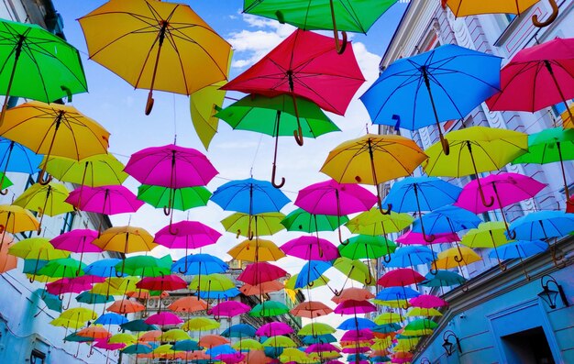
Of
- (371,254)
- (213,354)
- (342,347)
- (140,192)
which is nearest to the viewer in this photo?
(140,192)

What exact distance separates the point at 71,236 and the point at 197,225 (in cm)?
320

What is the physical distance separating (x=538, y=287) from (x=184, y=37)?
1008cm

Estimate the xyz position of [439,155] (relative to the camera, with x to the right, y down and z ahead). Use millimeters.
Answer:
(2722, -474, 6578)

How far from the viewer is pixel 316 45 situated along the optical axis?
4734 mm

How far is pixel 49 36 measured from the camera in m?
4.34

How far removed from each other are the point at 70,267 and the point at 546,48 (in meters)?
11.3

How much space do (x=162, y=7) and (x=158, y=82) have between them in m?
0.93

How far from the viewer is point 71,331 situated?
1805 centimetres

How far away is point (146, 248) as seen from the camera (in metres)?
9.73

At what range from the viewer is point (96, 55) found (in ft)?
15.4

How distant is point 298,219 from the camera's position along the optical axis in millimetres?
9367

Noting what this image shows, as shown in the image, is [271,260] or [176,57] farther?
[271,260]

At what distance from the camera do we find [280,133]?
619cm

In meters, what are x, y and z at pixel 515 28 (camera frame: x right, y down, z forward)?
(6.28, -4.21, 10.13)

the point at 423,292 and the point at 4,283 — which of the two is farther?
the point at 423,292

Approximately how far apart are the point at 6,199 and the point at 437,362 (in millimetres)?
17343

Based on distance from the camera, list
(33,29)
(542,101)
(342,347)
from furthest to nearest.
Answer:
1. (342,347)
2. (542,101)
3. (33,29)

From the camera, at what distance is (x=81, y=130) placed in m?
5.87

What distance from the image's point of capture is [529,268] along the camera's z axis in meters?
9.56

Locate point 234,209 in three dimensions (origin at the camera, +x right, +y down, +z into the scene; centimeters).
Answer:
(-123, 64, 858)

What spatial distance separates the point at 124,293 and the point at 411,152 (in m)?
11.2

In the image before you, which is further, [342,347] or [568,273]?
[342,347]
